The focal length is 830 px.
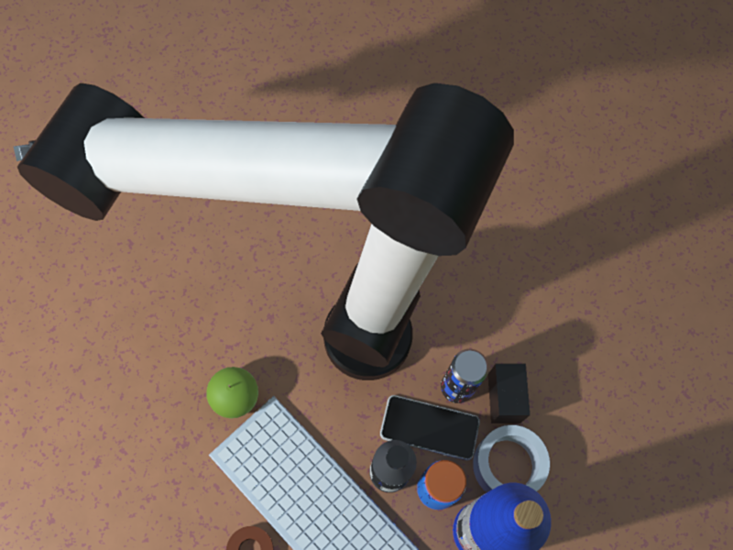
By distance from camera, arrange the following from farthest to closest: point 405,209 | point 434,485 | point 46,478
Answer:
point 46,478 > point 434,485 > point 405,209

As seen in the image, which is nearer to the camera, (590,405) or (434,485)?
(434,485)

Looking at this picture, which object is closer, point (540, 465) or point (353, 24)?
point (540, 465)

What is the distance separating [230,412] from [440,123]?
660mm

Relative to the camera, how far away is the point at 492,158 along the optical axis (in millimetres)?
729

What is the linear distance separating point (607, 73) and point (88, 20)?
3.128ft

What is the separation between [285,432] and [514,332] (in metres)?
0.399

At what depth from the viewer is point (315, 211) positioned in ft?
4.594

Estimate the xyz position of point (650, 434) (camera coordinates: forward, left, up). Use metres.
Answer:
(1.291, -0.442, -0.247)

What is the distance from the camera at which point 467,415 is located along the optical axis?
1280 mm

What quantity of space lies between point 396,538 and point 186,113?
79.7 centimetres

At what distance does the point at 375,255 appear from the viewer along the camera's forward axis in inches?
35.70

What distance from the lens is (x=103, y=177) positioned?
2.960 feet

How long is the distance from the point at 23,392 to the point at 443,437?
2.124 feet

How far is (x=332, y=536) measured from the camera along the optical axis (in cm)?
120.1

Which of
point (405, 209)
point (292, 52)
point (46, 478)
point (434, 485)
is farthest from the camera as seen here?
point (292, 52)

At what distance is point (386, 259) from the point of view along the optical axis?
888mm

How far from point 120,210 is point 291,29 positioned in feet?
1.512

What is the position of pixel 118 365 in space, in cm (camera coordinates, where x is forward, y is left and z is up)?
(129.3, 38.6, -14.1)

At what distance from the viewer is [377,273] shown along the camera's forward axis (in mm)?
941

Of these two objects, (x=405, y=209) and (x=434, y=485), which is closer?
(x=405, y=209)

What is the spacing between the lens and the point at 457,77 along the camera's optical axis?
1506mm

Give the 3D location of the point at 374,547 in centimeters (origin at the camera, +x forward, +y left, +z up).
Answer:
(120.1, -1.1, -39.4)
